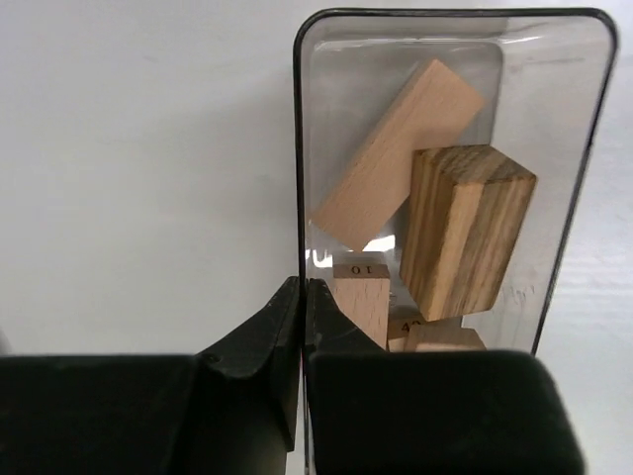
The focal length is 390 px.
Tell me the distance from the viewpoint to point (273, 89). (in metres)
About 0.171 m from the camera.
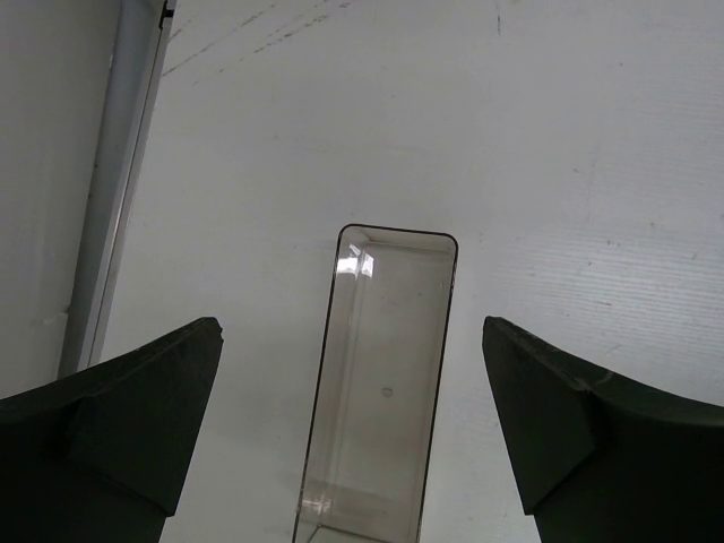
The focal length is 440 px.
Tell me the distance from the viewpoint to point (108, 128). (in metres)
About 0.485 m from the camera.
